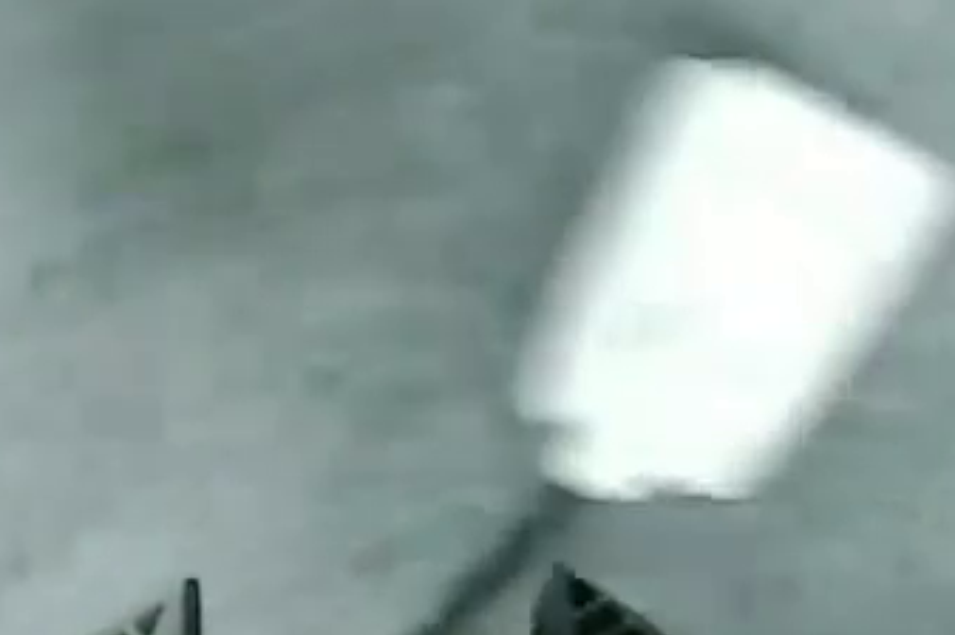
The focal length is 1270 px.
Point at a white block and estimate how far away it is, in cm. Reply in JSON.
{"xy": [735, 282], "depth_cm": 15.5}
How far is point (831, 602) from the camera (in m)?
0.182
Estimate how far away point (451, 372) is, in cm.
18.1
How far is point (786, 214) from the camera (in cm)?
15.2
